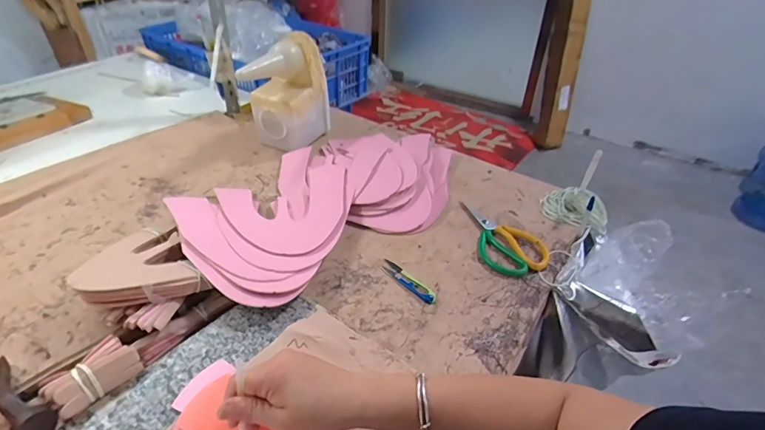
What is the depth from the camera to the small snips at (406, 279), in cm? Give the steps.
Opposite edges: (384, 264), (435, 301)
True span across the view ≈ 9.2 cm
Span in the image = √((435 − 384)² + (301 − 264)²) = 63 px
Focal length ≈ 430 px
Distance = focal length × true span ÷ span in the image = 430 × 9.2 ÷ 63 = 62.8 cm
